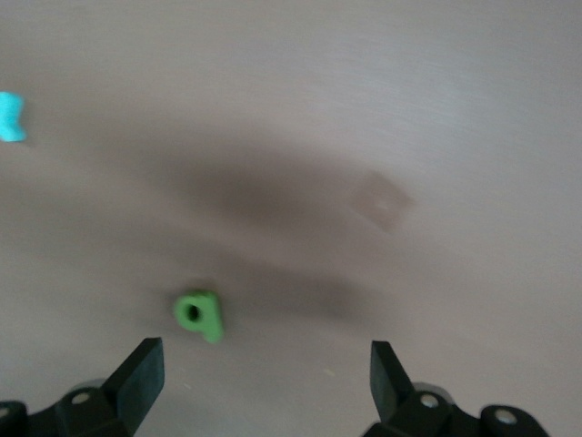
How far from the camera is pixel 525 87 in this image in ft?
0.586

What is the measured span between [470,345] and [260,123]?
18.4cm

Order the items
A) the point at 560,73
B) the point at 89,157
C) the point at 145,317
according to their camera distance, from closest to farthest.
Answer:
the point at 560,73
the point at 89,157
the point at 145,317

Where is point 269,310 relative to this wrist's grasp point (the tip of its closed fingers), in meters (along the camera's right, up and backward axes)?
(-0.004, 0.002, -0.060)

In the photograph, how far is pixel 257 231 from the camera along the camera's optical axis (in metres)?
0.211

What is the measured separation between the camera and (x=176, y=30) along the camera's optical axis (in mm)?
188

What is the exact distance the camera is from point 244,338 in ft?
0.755

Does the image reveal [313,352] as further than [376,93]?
Yes

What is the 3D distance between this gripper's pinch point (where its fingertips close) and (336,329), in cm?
7.0

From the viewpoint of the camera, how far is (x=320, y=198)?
20.3cm

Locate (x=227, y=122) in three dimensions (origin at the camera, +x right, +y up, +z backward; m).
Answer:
(-0.037, 0.055, -0.197)

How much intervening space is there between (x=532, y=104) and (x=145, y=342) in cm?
21.8

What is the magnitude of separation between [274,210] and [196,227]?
0.161 feet

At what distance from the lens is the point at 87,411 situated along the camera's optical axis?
100 millimetres

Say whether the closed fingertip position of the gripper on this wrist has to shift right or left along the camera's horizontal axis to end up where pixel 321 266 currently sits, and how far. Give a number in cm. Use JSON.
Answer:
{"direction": "right", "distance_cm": 2.8}

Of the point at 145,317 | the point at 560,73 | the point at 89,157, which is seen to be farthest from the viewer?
the point at 145,317

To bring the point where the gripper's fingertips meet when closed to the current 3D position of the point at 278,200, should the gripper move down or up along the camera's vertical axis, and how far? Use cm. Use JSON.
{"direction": "up", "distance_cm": 7.1}

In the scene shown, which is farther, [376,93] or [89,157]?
[89,157]

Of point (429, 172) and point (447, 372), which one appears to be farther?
point (447, 372)

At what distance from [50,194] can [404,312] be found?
233 mm

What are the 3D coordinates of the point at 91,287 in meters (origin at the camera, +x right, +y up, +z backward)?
(-0.135, -0.045, -0.233)

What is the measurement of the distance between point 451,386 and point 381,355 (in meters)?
0.126

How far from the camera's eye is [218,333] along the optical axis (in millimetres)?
226

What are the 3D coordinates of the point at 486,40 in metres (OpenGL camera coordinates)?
(0.097, 0.090, -0.175)

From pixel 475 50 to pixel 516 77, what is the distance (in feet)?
0.085

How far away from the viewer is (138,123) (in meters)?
0.203

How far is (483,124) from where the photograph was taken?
0.185m
